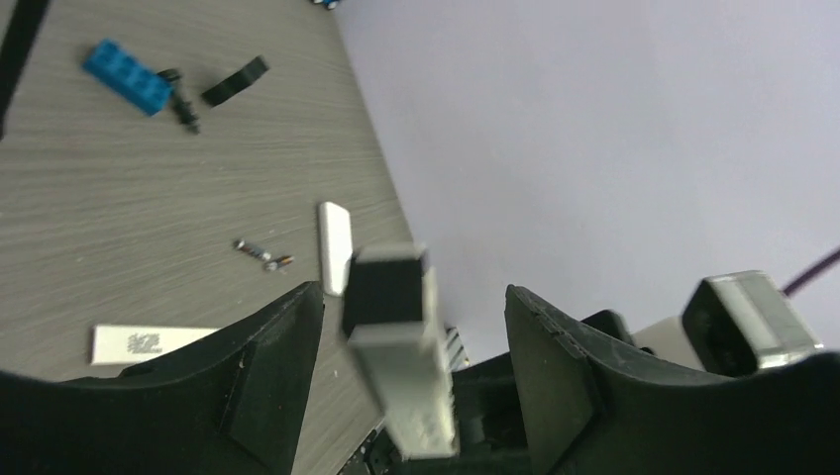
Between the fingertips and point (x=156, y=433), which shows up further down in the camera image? point (x=156, y=433)
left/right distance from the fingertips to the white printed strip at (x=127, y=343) left by 22.7 centimetres
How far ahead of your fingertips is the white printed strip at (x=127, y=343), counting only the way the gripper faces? 7.0 centimetres
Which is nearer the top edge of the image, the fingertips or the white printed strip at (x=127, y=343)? the fingertips
